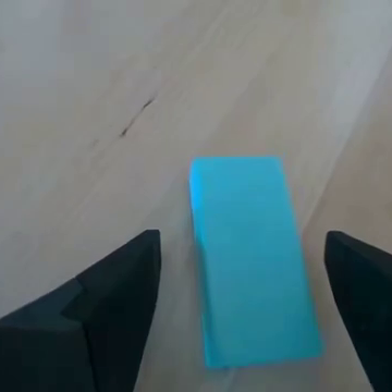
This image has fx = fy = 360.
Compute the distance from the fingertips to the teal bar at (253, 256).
The gap is 0.006m.

